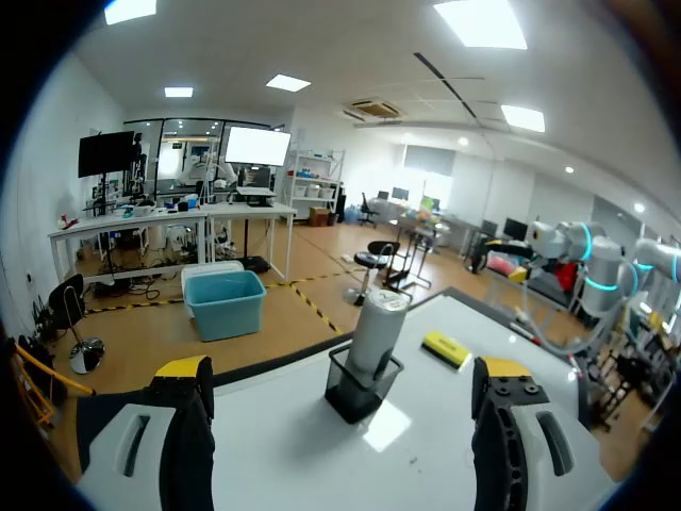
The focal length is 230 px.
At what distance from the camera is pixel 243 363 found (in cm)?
117.6

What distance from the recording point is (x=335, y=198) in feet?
16.363

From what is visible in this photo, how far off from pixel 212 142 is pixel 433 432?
3115 mm

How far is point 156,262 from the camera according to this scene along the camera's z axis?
76.07 inches

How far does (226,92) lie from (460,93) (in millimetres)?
4009

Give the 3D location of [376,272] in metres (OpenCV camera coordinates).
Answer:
(0.386, 0.109, 2.883)

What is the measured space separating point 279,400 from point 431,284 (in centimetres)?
285.3

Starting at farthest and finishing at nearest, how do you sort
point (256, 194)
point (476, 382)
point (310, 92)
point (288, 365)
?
point (310, 92)
point (256, 194)
point (288, 365)
point (476, 382)

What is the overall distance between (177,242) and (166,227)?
1.411 ft

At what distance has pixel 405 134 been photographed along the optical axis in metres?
4.412

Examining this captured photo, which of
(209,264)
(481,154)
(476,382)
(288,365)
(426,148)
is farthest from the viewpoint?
(426,148)

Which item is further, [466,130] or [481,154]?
[481,154]

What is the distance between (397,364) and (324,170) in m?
5.146

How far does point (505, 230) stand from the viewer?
3.628 m

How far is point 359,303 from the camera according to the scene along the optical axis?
212.2 cm

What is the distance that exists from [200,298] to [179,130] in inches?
192.39

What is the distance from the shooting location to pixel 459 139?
3.660 m

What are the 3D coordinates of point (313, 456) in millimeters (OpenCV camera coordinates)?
(-42, 248, 209)

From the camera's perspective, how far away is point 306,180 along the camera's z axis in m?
4.565

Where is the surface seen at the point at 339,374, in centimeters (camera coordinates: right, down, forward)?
(-0.8, 14.2, 26.4)

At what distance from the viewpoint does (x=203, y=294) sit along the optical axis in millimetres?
1386

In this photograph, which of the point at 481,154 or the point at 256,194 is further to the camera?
the point at 481,154

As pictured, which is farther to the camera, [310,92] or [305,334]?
[310,92]
